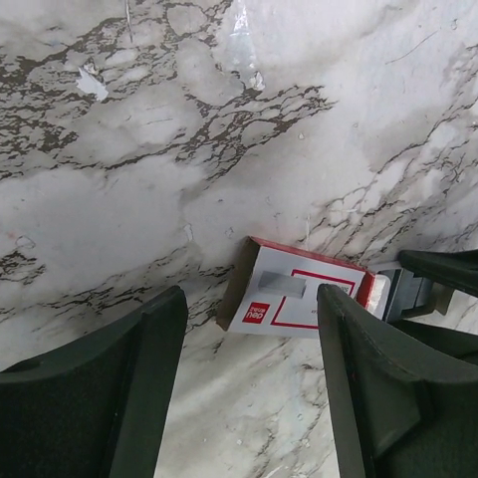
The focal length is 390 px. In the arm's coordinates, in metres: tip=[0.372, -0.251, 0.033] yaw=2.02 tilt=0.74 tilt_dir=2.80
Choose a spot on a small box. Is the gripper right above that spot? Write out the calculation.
Small box: pixel (269, 299)
Where the gripper would land: (242, 286)
Gap right in the image ≈ 0.011 m
Gap up in the image ≈ -0.009 m
Image right, in the arm's axes = (cos(yaw), sin(yaw)) = (cos(2.02), sin(2.02)) = (-0.434, 0.901)
Image up, in the arm's axes = (-sin(yaw), cos(yaw)) = (-0.901, -0.434)
Move = gap right × image right + gap up × image up = 0.011 × (-0.434, 0.901) + (-0.009) × (-0.901, -0.434) = (0.003, 0.014) m
New position = tip + move = (0.372, -0.251) + (0.003, 0.014) = (0.375, -0.237) m
Length of the move = √(0.003² + 0.014²) = 0.014 m
Lined up (within 0.02 m)? 0.014 < 0.02, so yes
